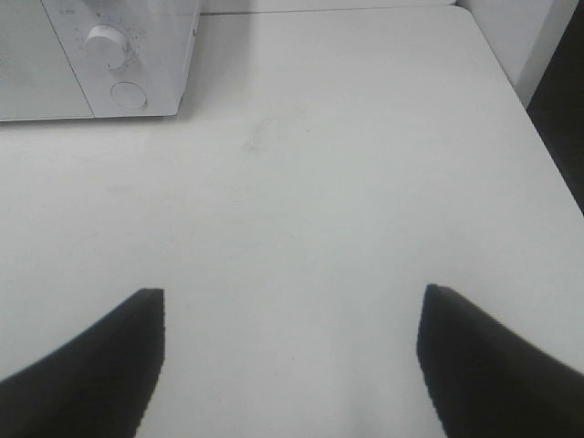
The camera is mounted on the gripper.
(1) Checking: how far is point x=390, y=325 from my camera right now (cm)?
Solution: 37.0cm
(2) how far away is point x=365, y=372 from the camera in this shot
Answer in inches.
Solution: 13.7in
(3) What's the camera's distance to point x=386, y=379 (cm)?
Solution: 34.4cm
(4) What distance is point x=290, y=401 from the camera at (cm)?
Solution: 33.5cm
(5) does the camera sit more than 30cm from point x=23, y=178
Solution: Yes
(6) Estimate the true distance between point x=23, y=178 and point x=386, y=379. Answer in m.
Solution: 0.409m
